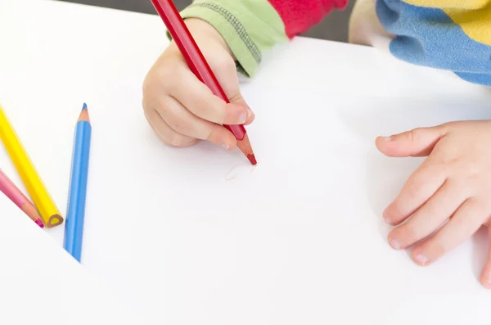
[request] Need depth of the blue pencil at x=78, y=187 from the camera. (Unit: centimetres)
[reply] 41.7
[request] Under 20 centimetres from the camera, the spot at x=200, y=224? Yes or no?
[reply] No.
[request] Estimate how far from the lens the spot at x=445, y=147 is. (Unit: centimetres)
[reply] 43.8
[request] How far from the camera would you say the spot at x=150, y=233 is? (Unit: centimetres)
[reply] 40.7
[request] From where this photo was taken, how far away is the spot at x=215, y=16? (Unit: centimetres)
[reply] 47.2
